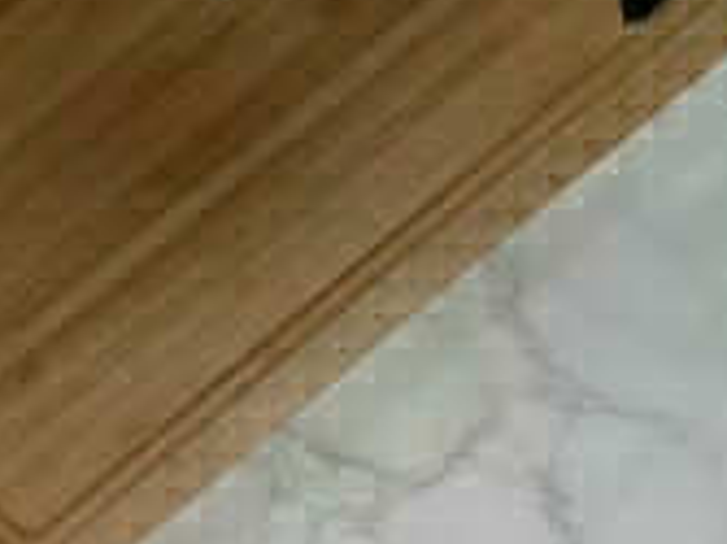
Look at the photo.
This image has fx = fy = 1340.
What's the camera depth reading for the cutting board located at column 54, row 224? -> 43.4 cm.
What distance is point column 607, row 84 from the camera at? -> 45.4 cm.
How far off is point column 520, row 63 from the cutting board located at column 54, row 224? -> 16.2 cm.
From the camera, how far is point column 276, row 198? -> 44.0 cm.
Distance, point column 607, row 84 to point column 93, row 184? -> 17.1 cm.
